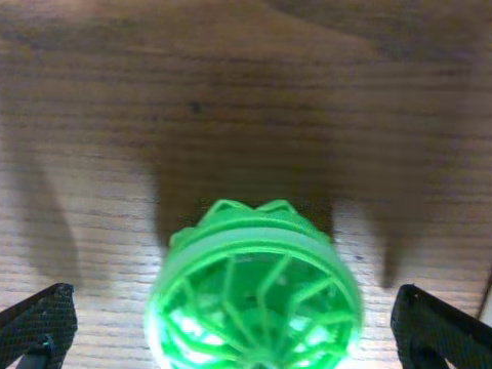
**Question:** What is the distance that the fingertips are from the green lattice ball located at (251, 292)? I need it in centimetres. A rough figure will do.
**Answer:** ~3 cm

